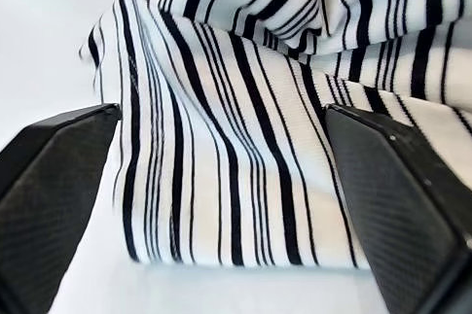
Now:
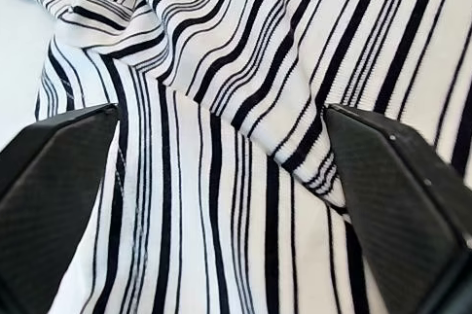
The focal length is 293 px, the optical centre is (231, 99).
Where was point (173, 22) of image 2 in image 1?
out of view
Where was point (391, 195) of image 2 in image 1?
on the gripper
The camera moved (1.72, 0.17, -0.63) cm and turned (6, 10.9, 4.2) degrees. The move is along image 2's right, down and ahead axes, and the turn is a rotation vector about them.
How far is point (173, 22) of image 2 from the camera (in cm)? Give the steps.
Match in image 1: out of view, so can't triangulate
Depth ≈ 13.4 cm
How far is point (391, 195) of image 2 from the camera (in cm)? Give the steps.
Match in image 1: it moves with the camera, so can't triangulate
Depth ≈ 6.4 cm
